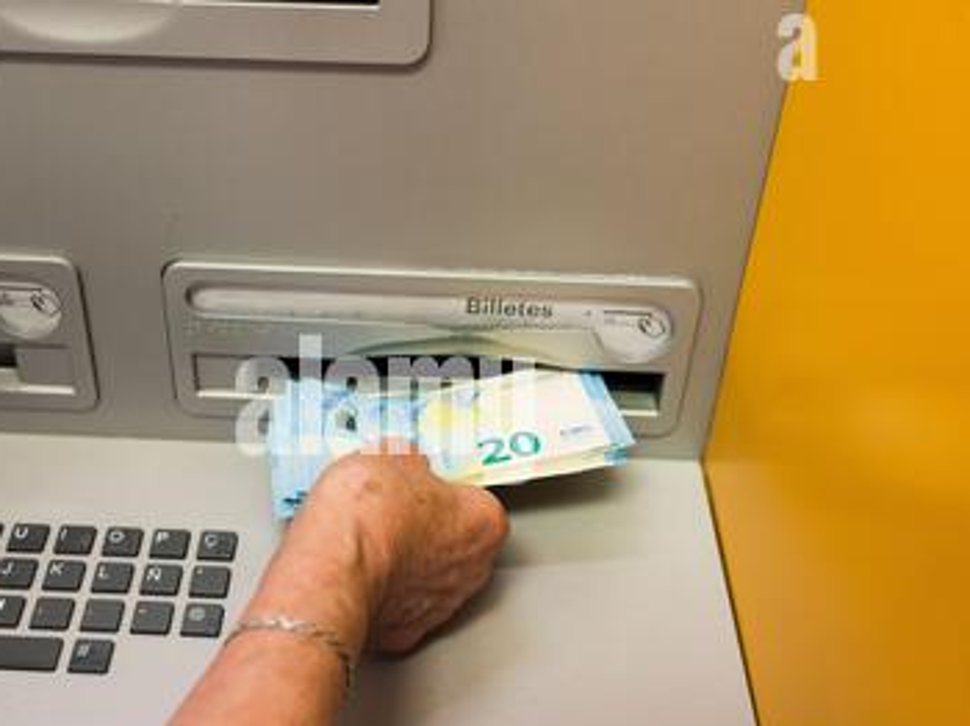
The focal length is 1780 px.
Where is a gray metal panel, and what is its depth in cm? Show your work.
Position in the image: (425, 328)
Edge pixels: (170, 317), (691, 333)
Size in pixels = √((691 - 170)² + (333 - 317)²) = 521 px
True size ≈ 21.7 cm
Distance = focal length × true size / size in pixels = 1780 × 21.7 / 521 = 74.1 cm
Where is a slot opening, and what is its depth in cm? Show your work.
Position in the image: (439, 367)
Edge pixels: (195, 367), (660, 383)
Size in pixels = √((660 - 195)² + (383 - 367)²) = 465 px
True size ≈ 20.1 cm
Distance = focal length × true size / size in pixels = 1780 × 20.1 / 465 = 76.9 cm
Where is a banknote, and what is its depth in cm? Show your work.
Position in the image: (450, 430)
Edge pixels: (270, 439), (624, 422)
Size in pixels = √((624 - 270)² + (439 - 422)²) = 354 px
True size ≈ 14.8 cm
Distance = focal length × true size / size in pixels = 1780 × 14.8 / 354 = 74.4 cm
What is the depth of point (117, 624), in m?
0.69
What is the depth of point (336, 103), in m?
0.68
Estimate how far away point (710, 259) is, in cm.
71.5
